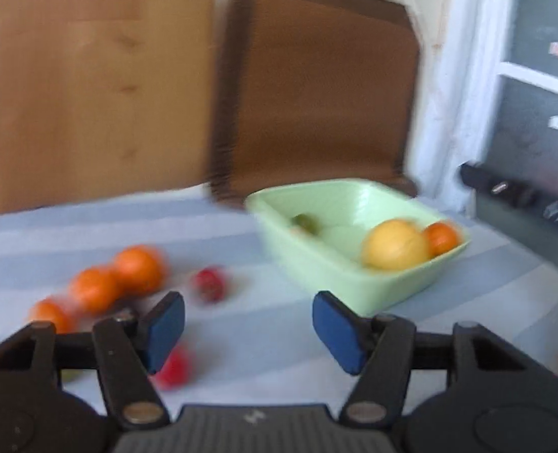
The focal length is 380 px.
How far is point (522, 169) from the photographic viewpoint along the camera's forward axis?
543mm

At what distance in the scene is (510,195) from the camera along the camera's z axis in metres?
0.207

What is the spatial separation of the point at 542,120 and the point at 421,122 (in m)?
0.245

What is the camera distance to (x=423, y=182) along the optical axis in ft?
2.326

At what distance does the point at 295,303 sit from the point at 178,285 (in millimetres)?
98

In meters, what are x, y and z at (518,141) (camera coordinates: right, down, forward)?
(0.413, -0.140, 0.539)

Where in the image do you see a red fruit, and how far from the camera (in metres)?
[211, 283], 0.277 metres

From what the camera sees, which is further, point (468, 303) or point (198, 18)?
point (198, 18)

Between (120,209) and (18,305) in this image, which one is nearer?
(18,305)

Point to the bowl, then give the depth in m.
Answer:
(392, 279), 0.256 m

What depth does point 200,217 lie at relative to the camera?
43.1 cm

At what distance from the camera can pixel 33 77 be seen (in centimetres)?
33.2

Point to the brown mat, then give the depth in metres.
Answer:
[316,87], 0.503 metres

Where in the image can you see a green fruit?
(307, 223)

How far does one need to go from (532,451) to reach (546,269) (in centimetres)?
49.3

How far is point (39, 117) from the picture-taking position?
1.168 ft

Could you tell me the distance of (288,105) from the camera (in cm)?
49.7

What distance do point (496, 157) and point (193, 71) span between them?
525 mm

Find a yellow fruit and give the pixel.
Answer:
[395,251]

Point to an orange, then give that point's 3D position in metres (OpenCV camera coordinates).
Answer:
(441, 237), at (0.154, 0.012, 0.336)

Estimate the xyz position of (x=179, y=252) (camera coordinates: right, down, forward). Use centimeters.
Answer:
(-9.4, 2.5, 35.0)

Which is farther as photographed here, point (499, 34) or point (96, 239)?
point (499, 34)

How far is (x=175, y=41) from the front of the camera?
39.6cm
